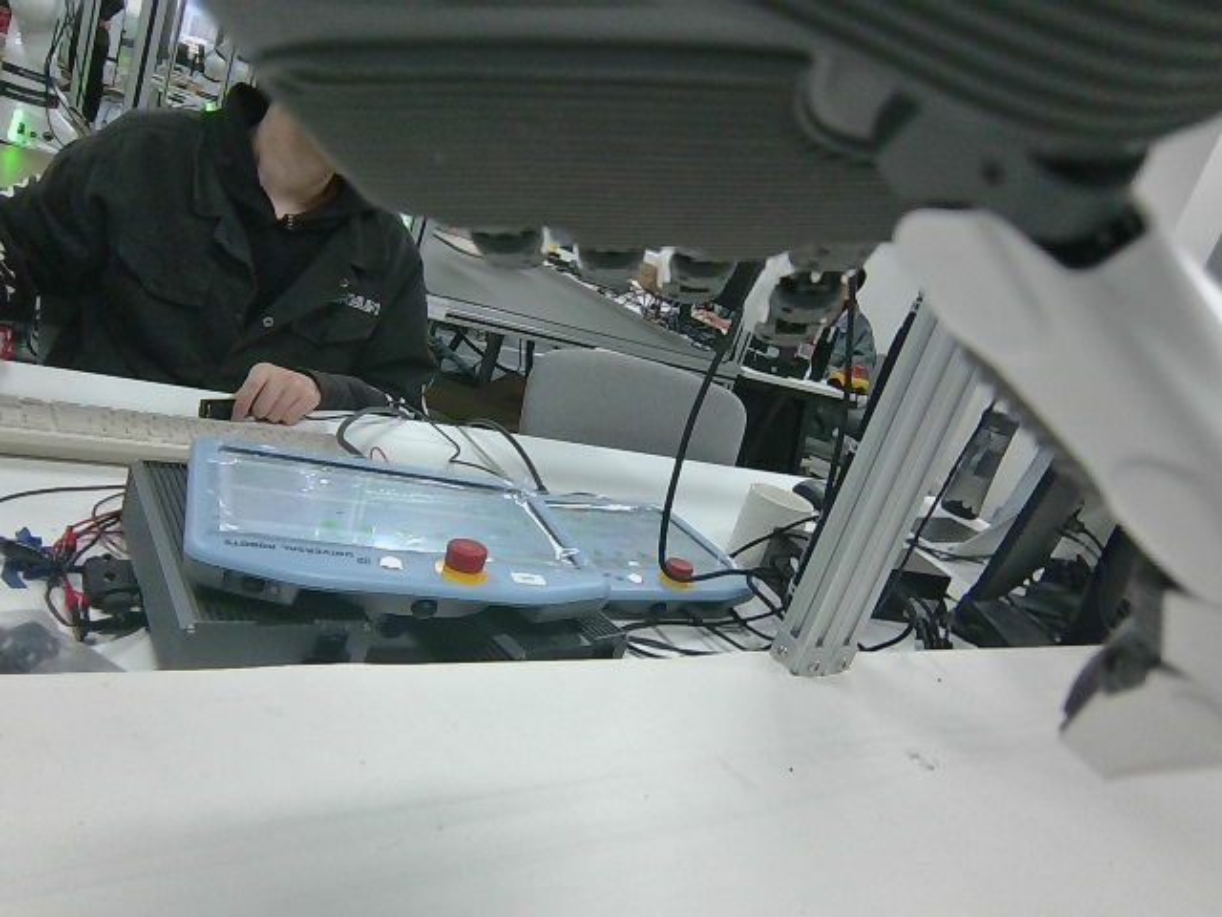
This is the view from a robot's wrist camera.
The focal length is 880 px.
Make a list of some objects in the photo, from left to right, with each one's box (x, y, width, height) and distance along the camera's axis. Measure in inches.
- white keyboard: [0, 395, 342, 69]; 30.4 in
- clear plastic bag: [0, 611, 120, 63]; 20.6 in
- aluminum profile post: [771, 308, 207, 368]; 24.1 in

